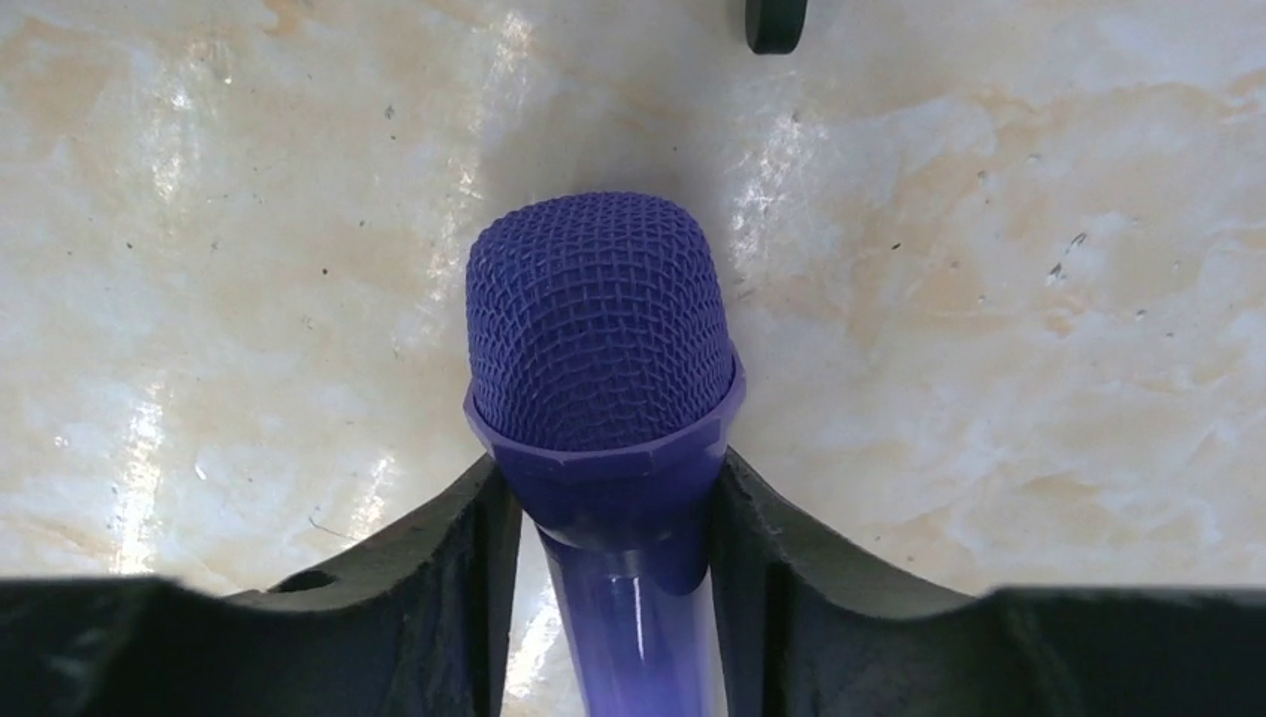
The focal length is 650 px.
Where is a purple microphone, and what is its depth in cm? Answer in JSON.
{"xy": [603, 396], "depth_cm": 10.8}
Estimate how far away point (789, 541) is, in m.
0.088
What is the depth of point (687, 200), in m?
0.129
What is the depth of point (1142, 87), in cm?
12.2
